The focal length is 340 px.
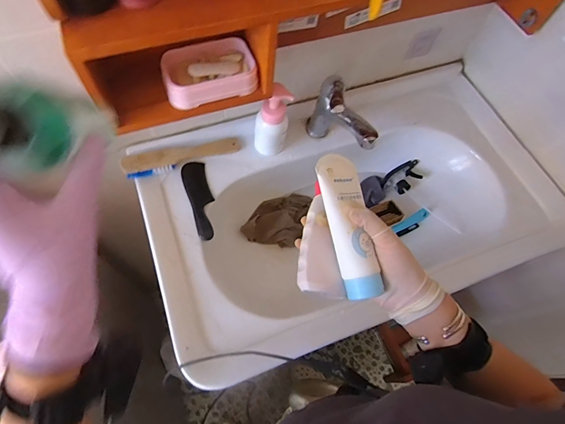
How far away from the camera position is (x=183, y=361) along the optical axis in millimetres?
533

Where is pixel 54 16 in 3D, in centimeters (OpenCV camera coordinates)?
(-24.2, -20.7, 35.4)

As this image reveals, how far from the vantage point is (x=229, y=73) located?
0.52 metres

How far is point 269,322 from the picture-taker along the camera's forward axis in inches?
23.04

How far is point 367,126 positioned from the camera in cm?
60.6

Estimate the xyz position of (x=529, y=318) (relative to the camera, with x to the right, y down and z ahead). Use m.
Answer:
(0.595, 0.258, 0.856)

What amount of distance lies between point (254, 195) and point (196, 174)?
0.13 m

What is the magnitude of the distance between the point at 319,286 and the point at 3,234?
0.27 metres

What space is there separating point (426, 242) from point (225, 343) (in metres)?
0.52

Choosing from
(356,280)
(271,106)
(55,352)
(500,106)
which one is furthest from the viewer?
(500,106)

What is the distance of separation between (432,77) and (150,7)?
67.5 cm

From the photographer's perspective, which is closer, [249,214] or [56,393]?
[56,393]

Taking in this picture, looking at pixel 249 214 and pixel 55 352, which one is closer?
pixel 55 352

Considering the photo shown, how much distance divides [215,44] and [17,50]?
0.27 meters

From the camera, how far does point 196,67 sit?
0.51 meters

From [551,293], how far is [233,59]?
0.86 metres

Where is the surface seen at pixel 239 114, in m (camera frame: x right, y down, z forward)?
(-0.090, -0.201, 0.708)

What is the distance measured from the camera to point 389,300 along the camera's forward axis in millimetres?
357

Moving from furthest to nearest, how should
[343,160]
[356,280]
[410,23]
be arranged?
[410,23] > [343,160] > [356,280]

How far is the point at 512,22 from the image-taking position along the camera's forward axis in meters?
0.71

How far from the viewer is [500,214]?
76.0 centimetres

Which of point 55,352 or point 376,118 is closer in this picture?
point 55,352

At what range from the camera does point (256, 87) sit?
0.53 m
